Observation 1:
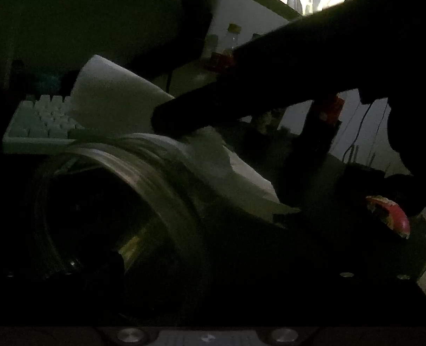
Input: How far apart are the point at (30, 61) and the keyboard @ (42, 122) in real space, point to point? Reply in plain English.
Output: 11.2 inches
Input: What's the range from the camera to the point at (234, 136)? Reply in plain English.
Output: Approximately 23.9 inches.
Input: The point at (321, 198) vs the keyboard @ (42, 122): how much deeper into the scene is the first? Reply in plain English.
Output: It's 6.4 inches farther away.
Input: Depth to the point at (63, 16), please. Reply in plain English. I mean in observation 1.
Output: It's 16.6 inches away.
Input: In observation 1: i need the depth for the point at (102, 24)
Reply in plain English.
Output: The point at (102, 24) sits about 18.7 inches away.
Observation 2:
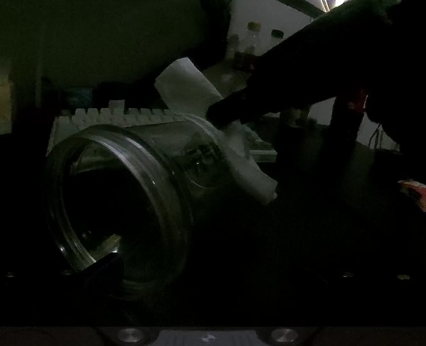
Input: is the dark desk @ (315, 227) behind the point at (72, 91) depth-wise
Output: no
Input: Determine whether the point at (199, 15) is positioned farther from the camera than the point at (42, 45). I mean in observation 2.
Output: yes
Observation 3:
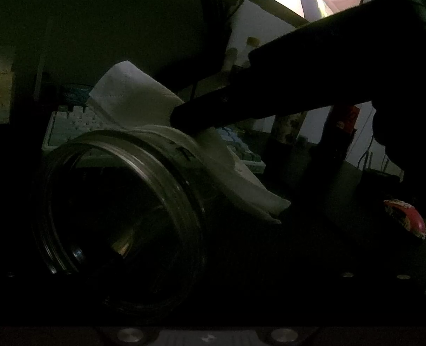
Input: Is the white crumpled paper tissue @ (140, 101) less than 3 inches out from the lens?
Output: no
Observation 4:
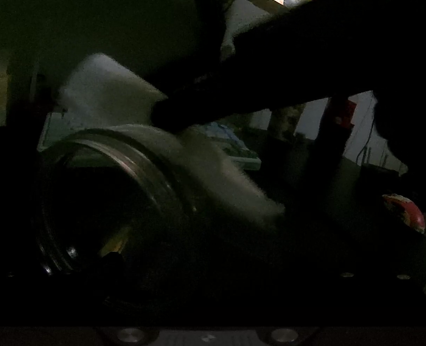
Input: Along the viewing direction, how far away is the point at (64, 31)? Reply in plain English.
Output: Approximately 17.1 inches.
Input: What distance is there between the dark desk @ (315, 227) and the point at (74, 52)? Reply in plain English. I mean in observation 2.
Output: My estimate is 21.1 inches.
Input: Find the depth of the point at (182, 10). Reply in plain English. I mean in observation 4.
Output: That's 21.5 inches.
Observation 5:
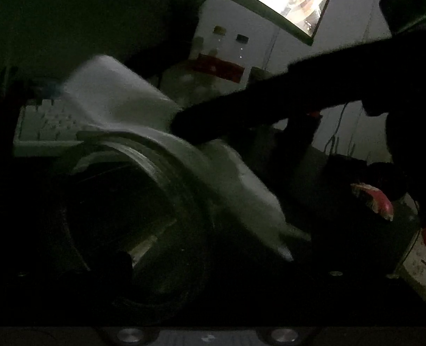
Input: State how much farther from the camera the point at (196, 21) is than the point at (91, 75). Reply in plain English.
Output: 17.1 inches farther.
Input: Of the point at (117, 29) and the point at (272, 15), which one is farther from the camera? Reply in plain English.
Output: The point at (117, 29).
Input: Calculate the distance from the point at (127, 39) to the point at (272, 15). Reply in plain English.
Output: Around 13.1 inches, point to point.
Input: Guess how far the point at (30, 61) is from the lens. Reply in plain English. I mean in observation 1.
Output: Somewhere near 16.7 inches.
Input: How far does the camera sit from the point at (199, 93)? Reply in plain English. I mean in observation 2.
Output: Roughly 7.5 inches from the viewpoint.
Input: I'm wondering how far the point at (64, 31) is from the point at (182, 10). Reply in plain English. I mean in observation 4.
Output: About 10.8 inches.
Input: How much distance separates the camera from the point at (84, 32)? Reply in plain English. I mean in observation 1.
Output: Somewhere near 18.2 inches.
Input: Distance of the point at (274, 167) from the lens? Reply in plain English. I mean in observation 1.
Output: Close to 19.6 inches.
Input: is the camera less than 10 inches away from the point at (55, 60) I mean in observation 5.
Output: no
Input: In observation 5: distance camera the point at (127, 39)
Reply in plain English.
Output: That's 21.4 inches.
